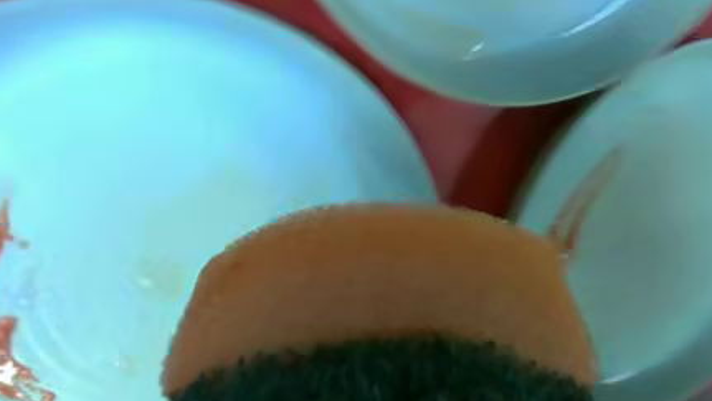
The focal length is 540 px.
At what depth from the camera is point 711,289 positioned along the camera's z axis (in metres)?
0.277

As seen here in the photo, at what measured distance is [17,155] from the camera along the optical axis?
0.517 feet

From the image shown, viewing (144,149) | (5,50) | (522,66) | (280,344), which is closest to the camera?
(280,344)

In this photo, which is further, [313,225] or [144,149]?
[144,149]

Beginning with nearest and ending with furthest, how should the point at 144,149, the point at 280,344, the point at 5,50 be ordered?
the point at 280,344 → the point at 5,50 → the point at 144,149

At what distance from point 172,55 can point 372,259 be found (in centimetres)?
11.9

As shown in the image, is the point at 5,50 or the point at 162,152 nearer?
the point at 5,50

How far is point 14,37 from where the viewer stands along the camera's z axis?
0.142 m

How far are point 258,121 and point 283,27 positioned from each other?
33 mm

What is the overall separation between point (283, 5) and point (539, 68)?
0.092 m

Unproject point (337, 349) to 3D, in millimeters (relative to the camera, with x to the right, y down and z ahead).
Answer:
(-2, 17, 60)

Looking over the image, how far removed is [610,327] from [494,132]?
130mm

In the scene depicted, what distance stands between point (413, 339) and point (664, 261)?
24.8cm

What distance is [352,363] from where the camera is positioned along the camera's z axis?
0.059 meters

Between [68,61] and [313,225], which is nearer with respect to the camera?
[313,225]

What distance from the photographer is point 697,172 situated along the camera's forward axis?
0.244m

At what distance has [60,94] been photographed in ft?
0.510

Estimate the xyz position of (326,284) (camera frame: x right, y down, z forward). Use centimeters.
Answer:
(-0.3, 1.0, 6.4)

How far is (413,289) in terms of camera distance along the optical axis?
63 millimetres

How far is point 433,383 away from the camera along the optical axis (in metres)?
0.061

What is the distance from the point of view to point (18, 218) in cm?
16.3

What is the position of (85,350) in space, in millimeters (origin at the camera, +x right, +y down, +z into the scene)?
(-91, 51, 183)

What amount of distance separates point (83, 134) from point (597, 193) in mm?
198
